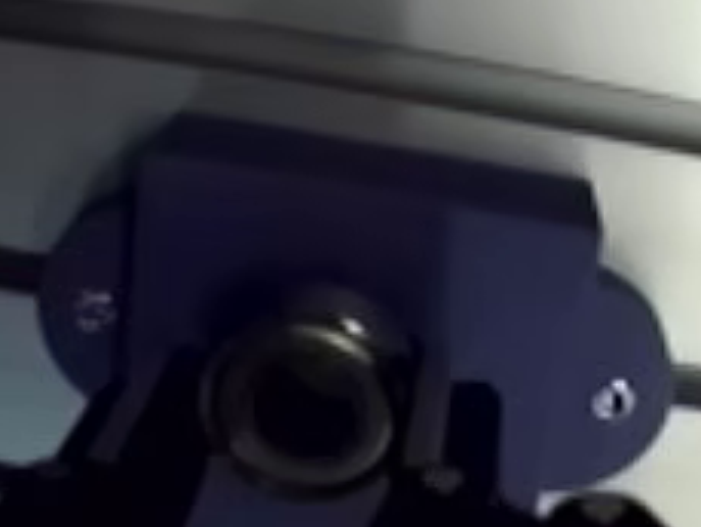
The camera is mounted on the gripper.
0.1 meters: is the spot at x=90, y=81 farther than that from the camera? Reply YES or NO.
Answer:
YES
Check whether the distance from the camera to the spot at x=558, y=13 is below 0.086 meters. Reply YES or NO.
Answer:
NO
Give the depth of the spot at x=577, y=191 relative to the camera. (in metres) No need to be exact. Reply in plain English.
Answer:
Depth: 0.20 meters.
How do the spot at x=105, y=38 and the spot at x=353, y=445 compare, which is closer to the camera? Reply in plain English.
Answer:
The spot at x=353, y=445 is nearer the lens.
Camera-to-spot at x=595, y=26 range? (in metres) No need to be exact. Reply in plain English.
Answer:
It's about 0.19 meters away.
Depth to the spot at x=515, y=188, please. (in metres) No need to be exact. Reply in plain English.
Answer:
Roughly 0.19 meters.
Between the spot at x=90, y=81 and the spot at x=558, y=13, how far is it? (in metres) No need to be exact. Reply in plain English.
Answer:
It's about 0.08 meters.
